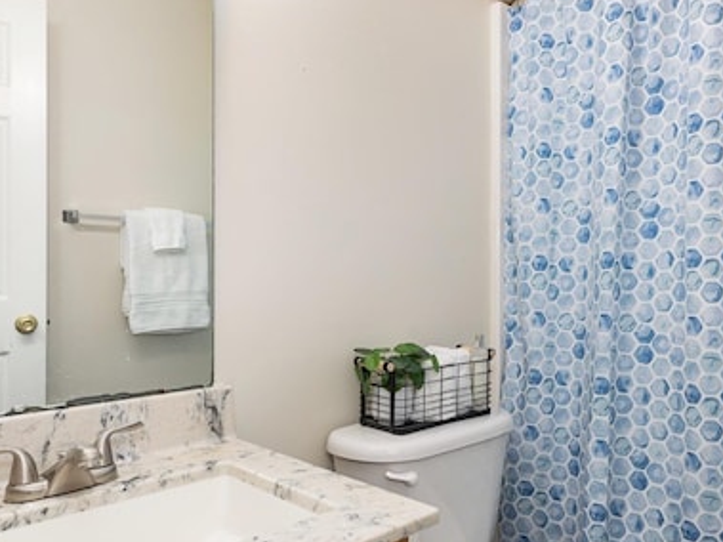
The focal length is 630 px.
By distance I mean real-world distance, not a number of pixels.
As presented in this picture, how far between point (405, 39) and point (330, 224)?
546 mm

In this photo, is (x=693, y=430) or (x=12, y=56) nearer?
(x=12, y=56)

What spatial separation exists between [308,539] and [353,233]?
0.85m

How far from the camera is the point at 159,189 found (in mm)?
1247

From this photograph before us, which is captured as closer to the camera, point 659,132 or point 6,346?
point 6,346

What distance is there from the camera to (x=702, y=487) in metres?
1.39

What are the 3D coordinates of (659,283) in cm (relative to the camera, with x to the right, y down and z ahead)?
(73, 3, 149)

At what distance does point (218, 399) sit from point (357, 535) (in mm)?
551

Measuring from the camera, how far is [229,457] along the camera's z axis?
3.77 feet

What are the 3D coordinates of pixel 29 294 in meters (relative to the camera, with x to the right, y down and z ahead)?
(-0.55, 0.04, 1.10)

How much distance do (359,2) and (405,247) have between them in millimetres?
596

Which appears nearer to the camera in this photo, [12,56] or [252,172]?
[12,56]

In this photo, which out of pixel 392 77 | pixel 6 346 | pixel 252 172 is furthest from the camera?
pixel 392 77

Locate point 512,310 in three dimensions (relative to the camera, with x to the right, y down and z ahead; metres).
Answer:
(0.45, 0.12, 1.83)

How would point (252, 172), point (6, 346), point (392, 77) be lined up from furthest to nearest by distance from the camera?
point (392, 77)
point (252, 172)
point (6, 346)

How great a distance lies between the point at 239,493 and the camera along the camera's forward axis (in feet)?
3.50

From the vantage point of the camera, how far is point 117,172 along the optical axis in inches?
47.5

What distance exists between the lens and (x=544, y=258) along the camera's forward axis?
1749 mm

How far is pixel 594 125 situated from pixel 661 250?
1.23 ft

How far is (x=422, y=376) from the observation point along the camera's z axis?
4.74 feet

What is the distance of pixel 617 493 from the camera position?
1550 mm

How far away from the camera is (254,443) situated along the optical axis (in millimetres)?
1344

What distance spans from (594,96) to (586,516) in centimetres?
110
